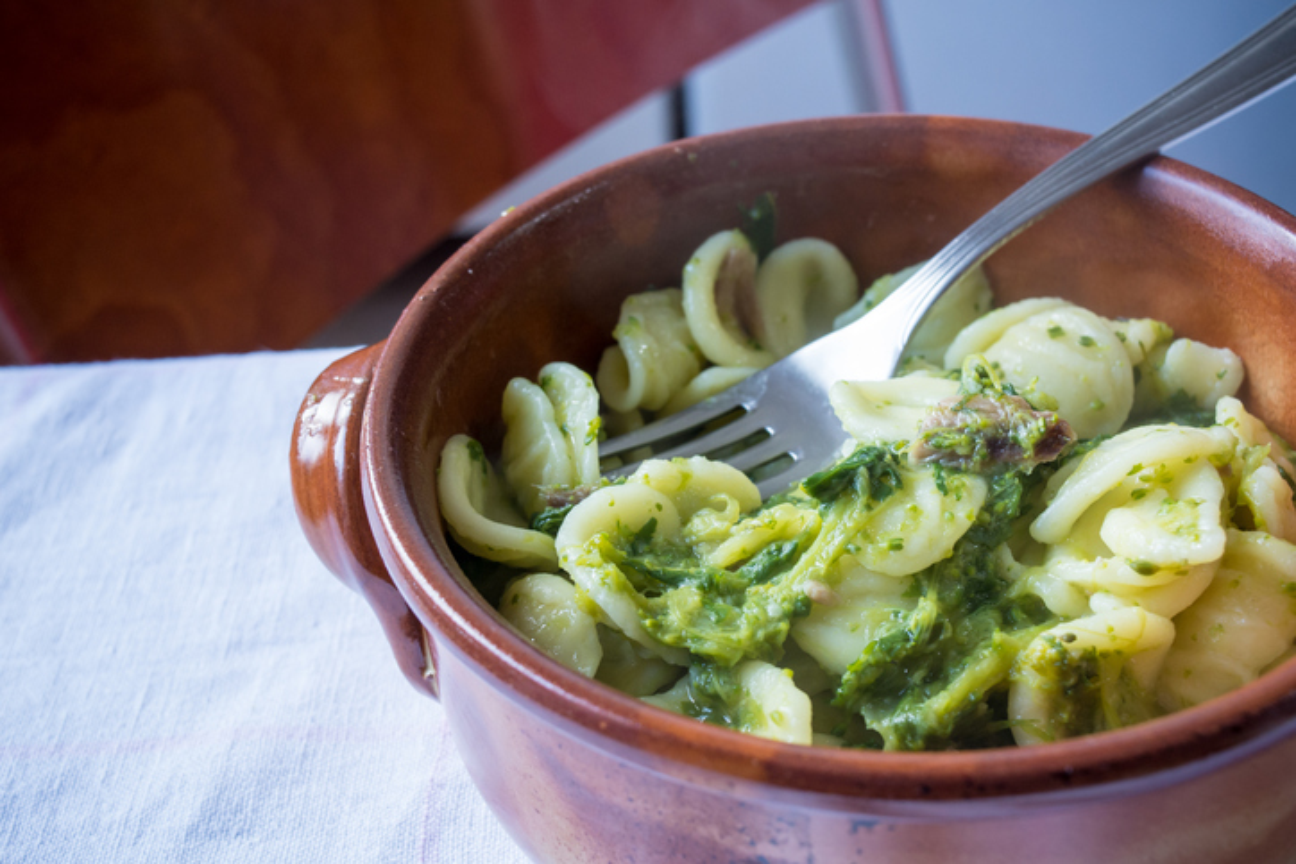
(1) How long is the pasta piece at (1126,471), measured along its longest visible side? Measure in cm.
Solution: 3.0 cm
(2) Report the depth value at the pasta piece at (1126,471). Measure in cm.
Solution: 22.1 cm
